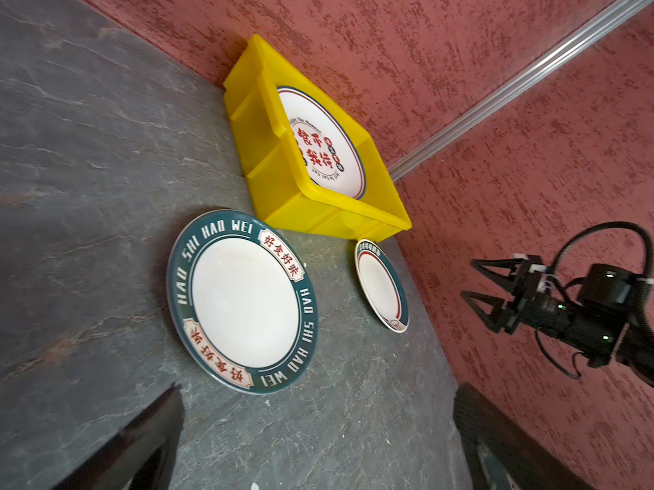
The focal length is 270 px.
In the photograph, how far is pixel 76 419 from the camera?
16.1 centimetres

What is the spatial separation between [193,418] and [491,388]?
74.8 cm

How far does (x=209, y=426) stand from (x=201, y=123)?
33.1 centimetres

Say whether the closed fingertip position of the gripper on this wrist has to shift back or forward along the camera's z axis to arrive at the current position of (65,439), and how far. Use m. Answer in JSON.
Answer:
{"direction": "forward", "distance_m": 0.058}

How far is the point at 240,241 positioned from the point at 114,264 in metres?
0.125

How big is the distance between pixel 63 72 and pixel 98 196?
0.411 feet

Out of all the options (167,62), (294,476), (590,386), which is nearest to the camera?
(294,476)

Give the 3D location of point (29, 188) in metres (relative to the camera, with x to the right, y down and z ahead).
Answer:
(-0.213, -0.038, 0.190)

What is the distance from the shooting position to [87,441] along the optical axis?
0.525 feet

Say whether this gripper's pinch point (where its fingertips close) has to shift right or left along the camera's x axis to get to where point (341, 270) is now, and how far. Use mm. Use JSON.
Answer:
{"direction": "right", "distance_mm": 27}

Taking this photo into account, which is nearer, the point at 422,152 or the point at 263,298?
the point at 263,298

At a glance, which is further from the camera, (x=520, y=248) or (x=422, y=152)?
(x=422, y=152)

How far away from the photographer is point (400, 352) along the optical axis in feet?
1.700

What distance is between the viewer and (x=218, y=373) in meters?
0.217

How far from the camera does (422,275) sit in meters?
0.830

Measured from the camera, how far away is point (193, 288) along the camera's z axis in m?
0.244

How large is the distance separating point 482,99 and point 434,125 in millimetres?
131

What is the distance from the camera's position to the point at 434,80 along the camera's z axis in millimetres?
624

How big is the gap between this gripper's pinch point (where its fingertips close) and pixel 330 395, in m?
0.262

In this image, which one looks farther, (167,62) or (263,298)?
(167,62)

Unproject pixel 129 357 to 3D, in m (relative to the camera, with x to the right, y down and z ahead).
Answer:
(-0.142, 0.075, 0.193)

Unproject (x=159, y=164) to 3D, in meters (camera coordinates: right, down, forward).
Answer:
(-0.176, -0.079, 0.284)

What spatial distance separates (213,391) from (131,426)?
6.83 inches

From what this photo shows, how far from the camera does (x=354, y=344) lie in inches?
16.19

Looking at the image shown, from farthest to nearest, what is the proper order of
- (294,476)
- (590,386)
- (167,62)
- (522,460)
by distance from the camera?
(590,386) → (167,62) → (294,476) → (522,460)

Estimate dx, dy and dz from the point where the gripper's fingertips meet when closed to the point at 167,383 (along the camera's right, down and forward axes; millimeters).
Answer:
(-118, 48, 109)

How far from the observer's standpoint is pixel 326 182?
1.413ft
